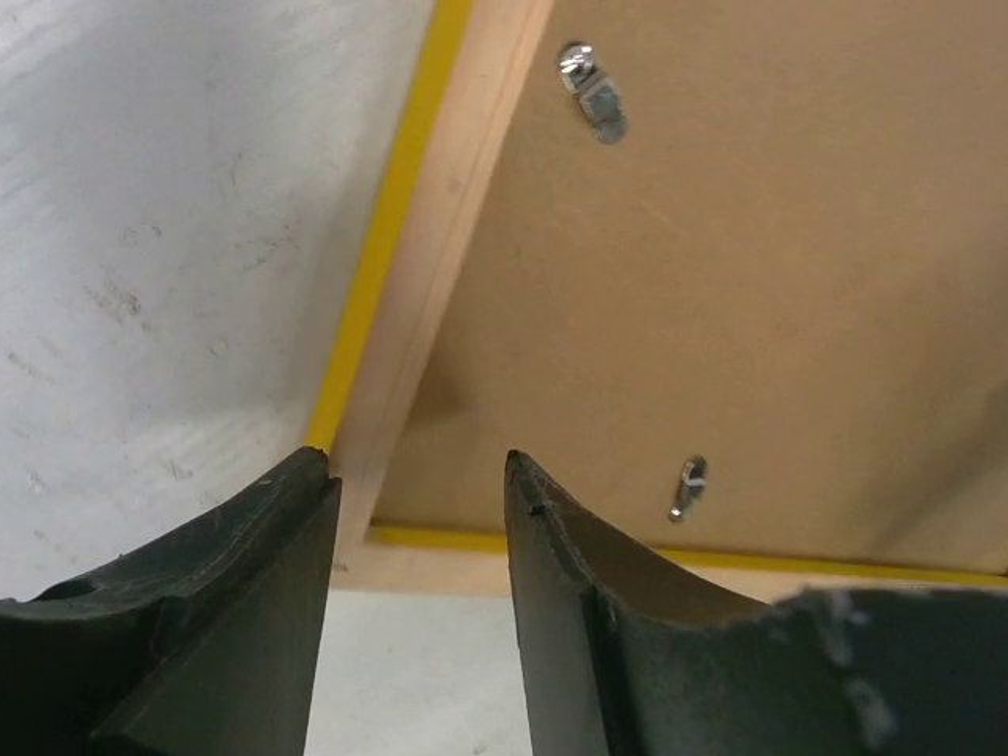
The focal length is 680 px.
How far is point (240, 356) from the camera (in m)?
0.15
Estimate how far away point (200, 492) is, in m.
0.17
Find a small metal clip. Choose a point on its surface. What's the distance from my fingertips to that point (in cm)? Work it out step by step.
Where the fingertips would meet: at (415, 464), depth ≈ 14.9 cm
Small metal clip: at (588, 82), depth ≈ 14.5 cm
Forward = object depth - fingertip depth = 14.5 - 14.9 = -0.4 cm
Right of the fingertips ≈ 3.7 cm
Down from the fingertips ≈ -8.2 cm
Straight-line distance = sqrt(forward^2 + right^2 + down^2) = sqrt((-0.4)^2 + 3.7^2 + (-8.2)^2) = 9.0 cm
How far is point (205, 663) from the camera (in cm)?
7.0
